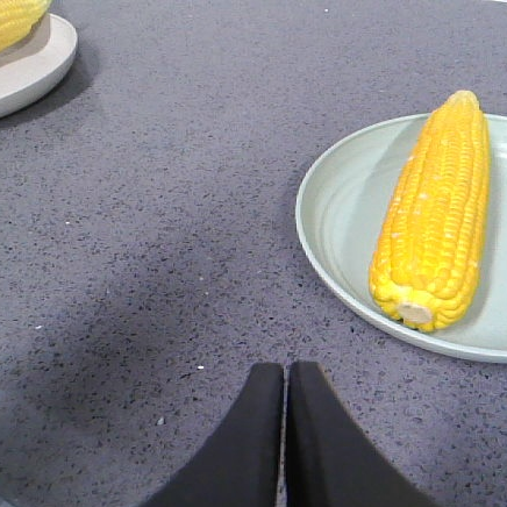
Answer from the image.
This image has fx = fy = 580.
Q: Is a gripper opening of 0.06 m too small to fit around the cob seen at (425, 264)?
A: No.
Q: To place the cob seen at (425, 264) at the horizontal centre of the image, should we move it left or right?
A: Left.
